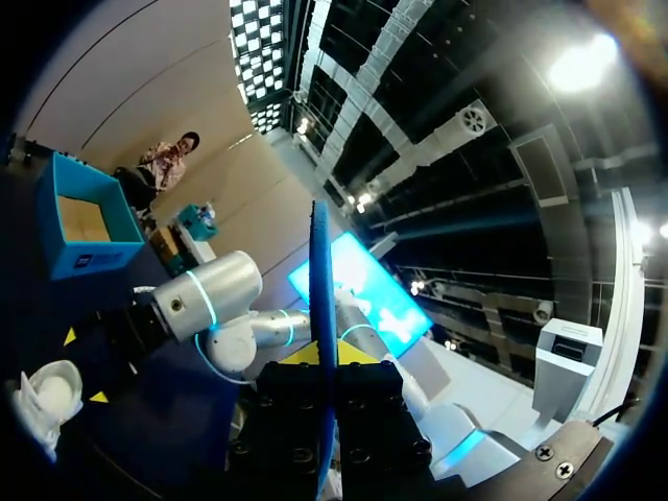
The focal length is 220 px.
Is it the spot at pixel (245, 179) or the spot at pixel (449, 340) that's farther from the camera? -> spot at pixel (449, 340)
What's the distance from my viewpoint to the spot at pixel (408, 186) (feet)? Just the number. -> 15.2
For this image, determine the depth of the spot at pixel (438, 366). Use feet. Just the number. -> 6.8
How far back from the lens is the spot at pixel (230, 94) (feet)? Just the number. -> 5.8
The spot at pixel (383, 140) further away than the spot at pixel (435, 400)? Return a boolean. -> True
